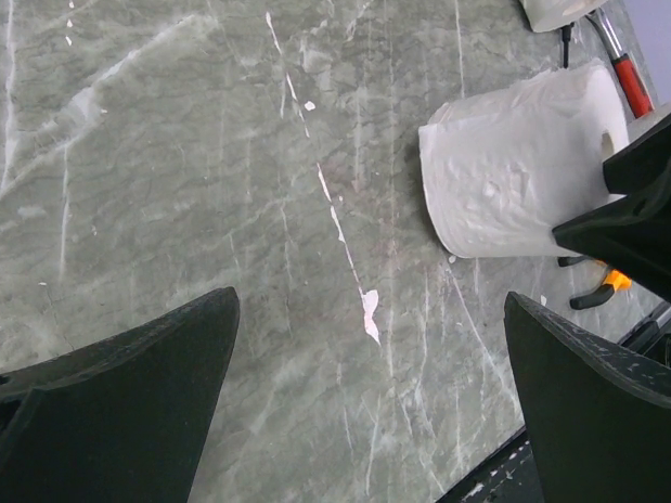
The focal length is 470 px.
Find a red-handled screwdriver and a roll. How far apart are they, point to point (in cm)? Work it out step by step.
Red-handled screwdriver: pixel (627, 72), depth ~ 58.8 cm
Roll: pixel (518, 142), depth ~ 26.0 cm
Gap in the image plane ~ 28.2 cm
Depth gap = 58.8 - 26.0 = 32.8 cm
Straight-line distance = sqrt(gap in the image plane**2 + depth gap**2) = sqrt(28.2**2 + 32.8**2) = 43.3 cm
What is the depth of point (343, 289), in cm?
27.7
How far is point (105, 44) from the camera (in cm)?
22.5
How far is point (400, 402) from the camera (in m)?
0.28
